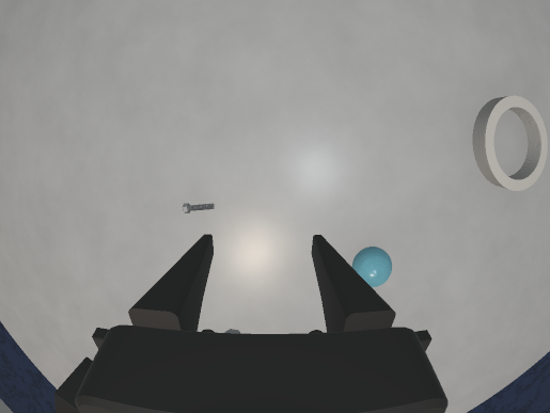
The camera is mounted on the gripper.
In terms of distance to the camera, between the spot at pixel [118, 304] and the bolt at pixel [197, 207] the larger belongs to the spot at pixel [118, 304].
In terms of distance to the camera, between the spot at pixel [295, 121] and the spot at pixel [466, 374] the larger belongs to the spot at pixel [466, 374].
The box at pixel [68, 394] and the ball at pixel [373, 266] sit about 44 cm from each other.
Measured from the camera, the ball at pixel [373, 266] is 25 cm away.
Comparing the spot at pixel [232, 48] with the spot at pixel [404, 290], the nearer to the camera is the spot at pixel [232, 48].
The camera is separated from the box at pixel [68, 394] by 28 cm.
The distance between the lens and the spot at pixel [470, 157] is 26 cm.
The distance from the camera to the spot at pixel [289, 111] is 26 cm.
